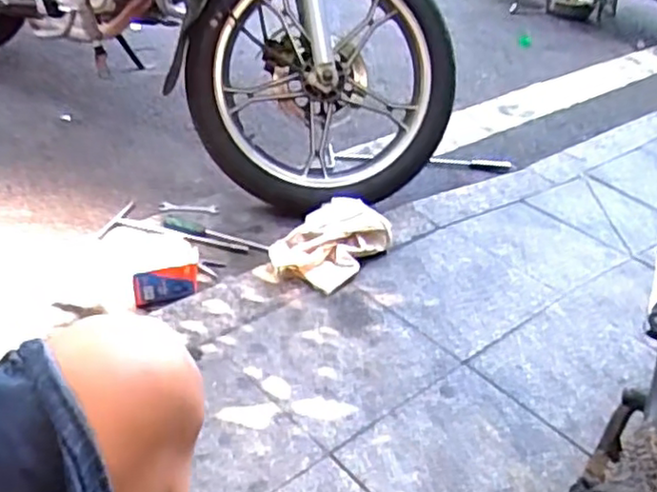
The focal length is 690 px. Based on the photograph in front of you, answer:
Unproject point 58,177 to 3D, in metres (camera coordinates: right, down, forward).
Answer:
(-0.600, -0.152, 1.530)

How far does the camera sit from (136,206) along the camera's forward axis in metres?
1.485

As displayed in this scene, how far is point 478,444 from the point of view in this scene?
995 mm

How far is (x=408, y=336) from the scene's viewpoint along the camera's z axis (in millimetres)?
1172

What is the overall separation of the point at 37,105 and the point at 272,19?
0.717 metres

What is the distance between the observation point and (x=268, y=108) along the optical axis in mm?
1770

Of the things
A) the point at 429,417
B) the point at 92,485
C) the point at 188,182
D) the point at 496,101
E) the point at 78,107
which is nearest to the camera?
the point at 92,485

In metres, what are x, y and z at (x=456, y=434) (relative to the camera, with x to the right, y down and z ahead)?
(0.188, 0.277, 1.012)

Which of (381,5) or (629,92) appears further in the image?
(629,92)

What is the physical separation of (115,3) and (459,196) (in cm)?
90.6

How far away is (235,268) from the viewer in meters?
1.327

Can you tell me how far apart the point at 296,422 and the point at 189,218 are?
59.9 centimetres

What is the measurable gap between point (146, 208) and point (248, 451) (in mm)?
697

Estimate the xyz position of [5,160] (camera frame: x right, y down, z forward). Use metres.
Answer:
(-0.732, -0.194, 1.559)

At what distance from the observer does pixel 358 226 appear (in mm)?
1334

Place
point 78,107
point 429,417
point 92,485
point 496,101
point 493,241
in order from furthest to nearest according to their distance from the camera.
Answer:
point 496,101, point 78,107, point 493,241, point 429,417, point 92,485

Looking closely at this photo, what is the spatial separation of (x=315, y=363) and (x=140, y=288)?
0.368 metres

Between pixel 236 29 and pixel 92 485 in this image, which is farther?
pixel 236 29

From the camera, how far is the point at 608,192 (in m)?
1.771

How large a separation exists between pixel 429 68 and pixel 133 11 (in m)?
0.697

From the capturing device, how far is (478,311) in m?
1.241

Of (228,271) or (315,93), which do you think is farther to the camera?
(315,93)

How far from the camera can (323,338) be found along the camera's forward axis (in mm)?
1160
